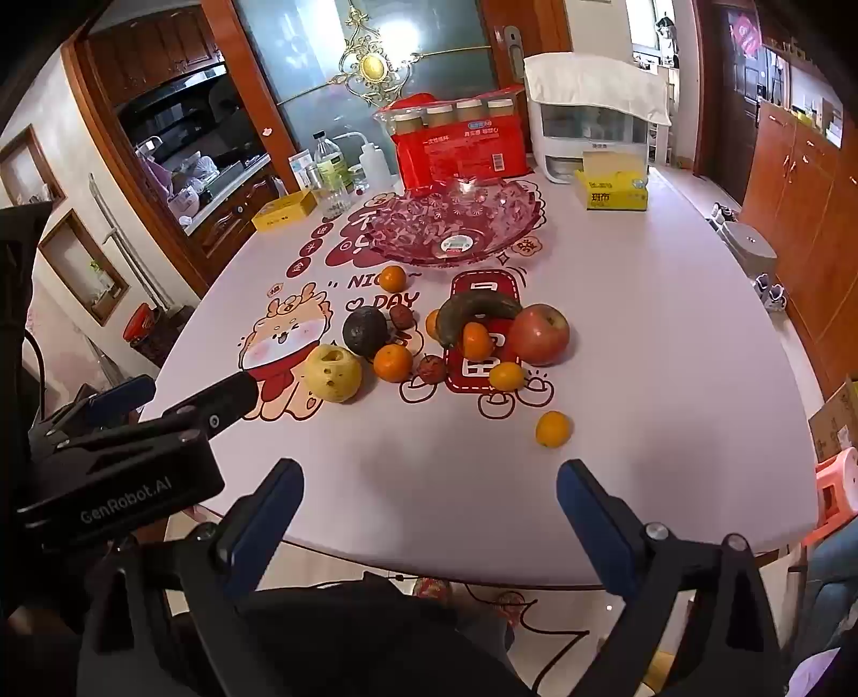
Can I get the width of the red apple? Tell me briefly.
Approximately 6.4 cm.
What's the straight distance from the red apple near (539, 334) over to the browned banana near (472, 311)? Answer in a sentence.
That's roughly 8.5 cm.
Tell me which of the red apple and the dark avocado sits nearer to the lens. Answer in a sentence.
The red apple is the nearer one.
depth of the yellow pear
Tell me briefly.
Maybe 34.7 cm.
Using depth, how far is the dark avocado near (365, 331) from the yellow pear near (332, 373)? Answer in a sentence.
It comes to 7.1 cm.
